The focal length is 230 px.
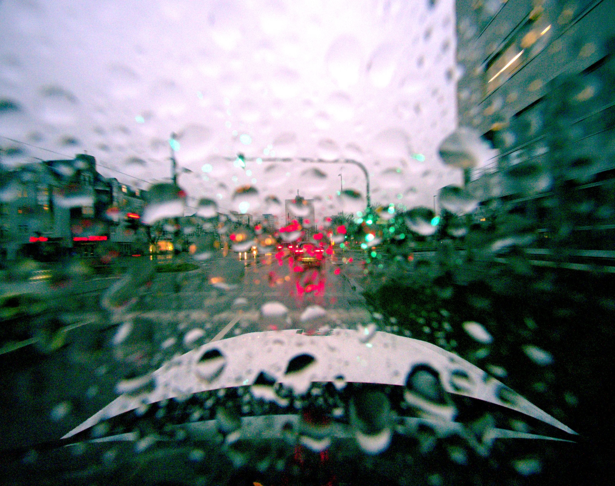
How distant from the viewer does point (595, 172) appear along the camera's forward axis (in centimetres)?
777

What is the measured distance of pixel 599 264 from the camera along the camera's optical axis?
7509mm

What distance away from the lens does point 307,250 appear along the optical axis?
1282 centimetres

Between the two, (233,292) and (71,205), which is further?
(71,205)

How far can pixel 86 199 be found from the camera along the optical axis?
43.4 metres

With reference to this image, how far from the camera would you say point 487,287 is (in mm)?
5875

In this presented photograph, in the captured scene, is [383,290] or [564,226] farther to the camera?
[564,226]

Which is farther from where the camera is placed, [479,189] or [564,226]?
[479,189]

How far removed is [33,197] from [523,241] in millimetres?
67267

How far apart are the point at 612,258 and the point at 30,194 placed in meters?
69.3

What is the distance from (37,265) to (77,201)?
5527 cm

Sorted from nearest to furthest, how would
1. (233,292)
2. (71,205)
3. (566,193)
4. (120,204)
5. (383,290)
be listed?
(383,290) → (233,292) → (566,193) → (71,205) → (120,204)

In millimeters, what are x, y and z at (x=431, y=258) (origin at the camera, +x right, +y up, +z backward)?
(8784, -1222, -16843)

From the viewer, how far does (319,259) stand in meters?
12.7

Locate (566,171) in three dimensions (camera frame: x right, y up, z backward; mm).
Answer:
(9379, 2544, -8487)

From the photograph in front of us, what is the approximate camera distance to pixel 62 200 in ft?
135

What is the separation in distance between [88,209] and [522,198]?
203 ft

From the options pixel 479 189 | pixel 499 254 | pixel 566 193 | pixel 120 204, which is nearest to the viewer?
pixel 566 193

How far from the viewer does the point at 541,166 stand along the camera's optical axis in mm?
9480

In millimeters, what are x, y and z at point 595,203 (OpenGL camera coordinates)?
(10501, 1397, -8524)

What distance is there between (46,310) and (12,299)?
21.6 inches

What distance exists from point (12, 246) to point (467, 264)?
14.7 metres

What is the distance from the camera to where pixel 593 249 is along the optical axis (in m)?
7.95
